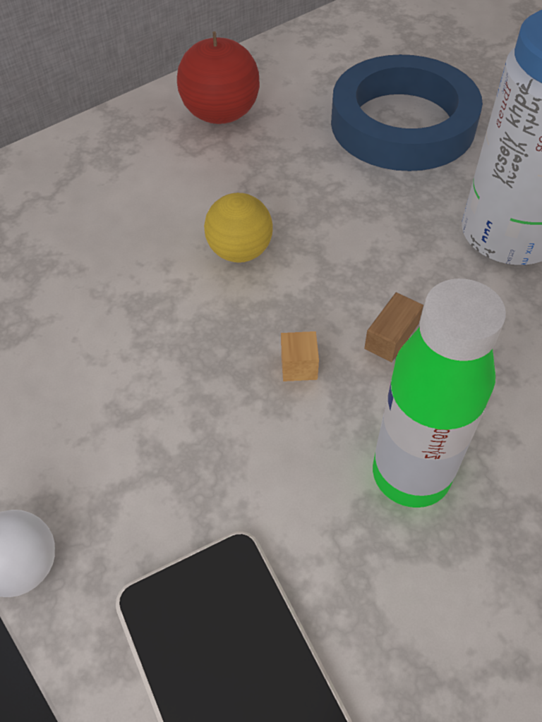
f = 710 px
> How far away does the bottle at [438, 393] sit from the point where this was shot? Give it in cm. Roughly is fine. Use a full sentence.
Measured from the camera, the bottle at [438, 393] is 28 cm away.
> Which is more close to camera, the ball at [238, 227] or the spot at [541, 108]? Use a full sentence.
Depth-wise, of the ball at [238, 227] and the spot at [541, 108], the nearer is the spot at [541, 108].
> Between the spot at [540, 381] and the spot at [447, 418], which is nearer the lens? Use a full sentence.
Comparing the spot at [447, 418] with the spot at [540, 381], the nearer to the camera is the spot at [447, 418].
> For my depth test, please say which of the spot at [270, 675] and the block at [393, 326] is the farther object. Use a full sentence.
Seen from the camera, of the spot at [270, 675] and the block at [393, 326] the further one is the block at [393, 326].
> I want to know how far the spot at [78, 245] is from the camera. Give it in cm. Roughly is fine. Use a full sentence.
In this image, the depth of the spot at [78, 245] is roughly 48 cm.
